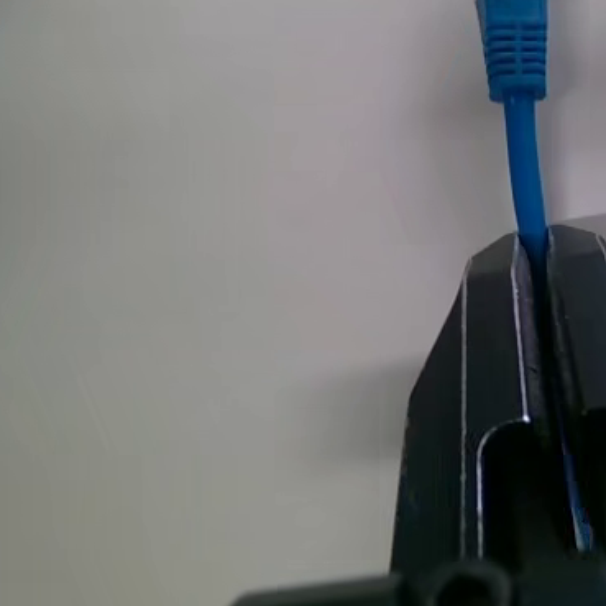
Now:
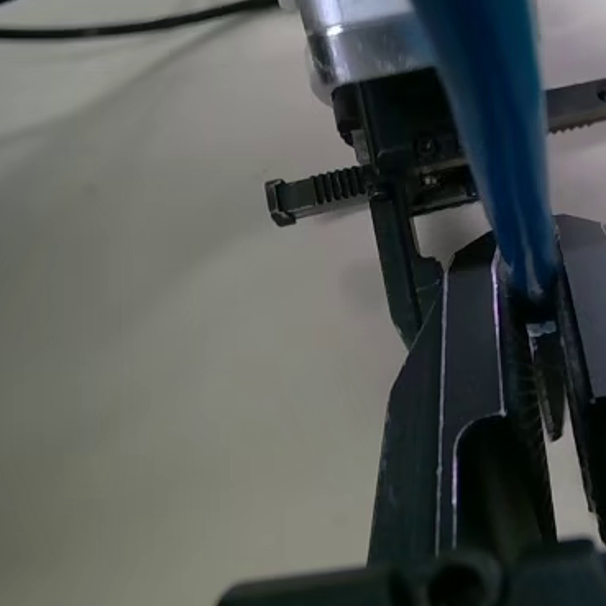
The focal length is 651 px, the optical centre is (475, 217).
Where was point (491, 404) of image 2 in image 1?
on the gripper
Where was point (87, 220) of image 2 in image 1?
out of view
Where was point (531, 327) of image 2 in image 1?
on the gripper
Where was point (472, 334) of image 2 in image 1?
on the gripper
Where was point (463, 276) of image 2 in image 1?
on the gripper
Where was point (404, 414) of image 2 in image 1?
on the gripper
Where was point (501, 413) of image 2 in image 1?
on the gripper
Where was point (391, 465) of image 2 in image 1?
on the gripper
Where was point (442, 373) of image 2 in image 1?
on the gripper
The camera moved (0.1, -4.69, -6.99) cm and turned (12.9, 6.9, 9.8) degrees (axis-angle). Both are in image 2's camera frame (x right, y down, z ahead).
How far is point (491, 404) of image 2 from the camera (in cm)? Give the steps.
Match in image 1: it moves with the camera, so can't triangulate
Depth: about 6.5 cm
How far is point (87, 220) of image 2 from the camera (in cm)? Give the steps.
Match in image 1: out of view, so can't triangulate
Depth: about 22.7 cm
